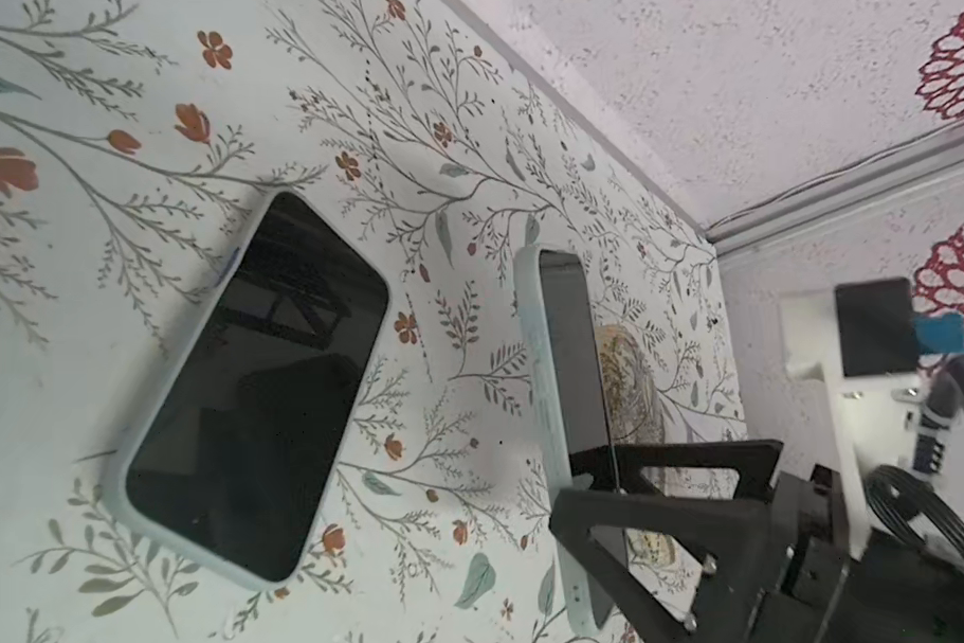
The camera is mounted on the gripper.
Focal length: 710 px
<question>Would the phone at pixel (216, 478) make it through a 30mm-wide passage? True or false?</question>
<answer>False.</answer>
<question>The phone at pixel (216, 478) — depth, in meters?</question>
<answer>0.241</answer>
